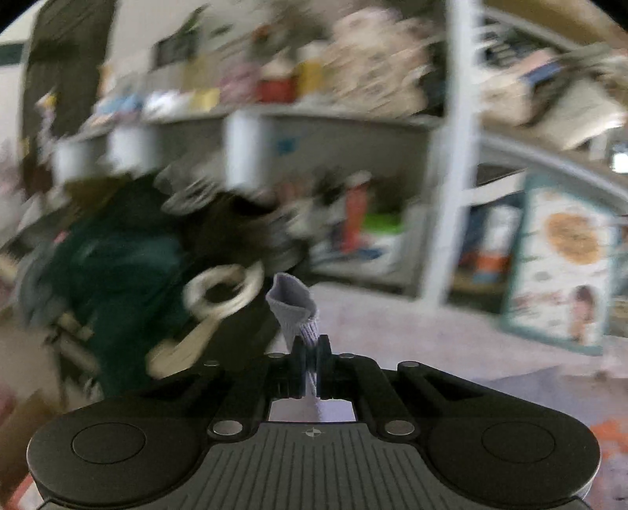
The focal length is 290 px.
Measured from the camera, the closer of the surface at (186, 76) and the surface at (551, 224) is the surface at (551, 224).
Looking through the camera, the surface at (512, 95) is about 325mm away.
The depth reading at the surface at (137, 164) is 699mm.
